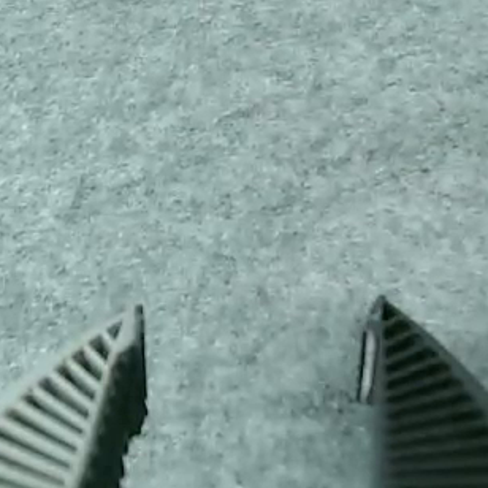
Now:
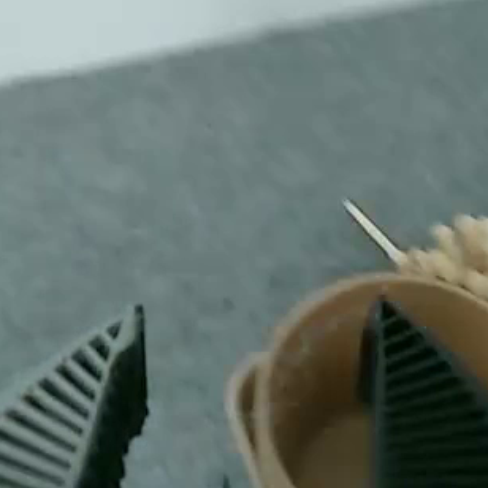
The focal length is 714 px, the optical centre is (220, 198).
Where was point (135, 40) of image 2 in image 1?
out of view
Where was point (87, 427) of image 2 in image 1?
on the gripper
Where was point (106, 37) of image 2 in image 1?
out of view
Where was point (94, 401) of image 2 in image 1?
on the gripper
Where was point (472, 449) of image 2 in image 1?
on the gripper
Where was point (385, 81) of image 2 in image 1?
out of view
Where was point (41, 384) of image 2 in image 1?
on the gripper
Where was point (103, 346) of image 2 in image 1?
on the gripper
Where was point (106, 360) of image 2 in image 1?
on the gripper
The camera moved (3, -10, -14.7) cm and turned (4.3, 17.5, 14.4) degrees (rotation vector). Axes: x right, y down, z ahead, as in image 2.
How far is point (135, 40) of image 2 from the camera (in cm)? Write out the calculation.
In image 1: out of view, so can't triangulate
Depth by eye ≈ 55.5 cm
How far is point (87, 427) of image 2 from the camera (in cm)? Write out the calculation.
In image 1: it moves with the camera, so can't triangulate
Depth by eye ≈ 9.6 cm
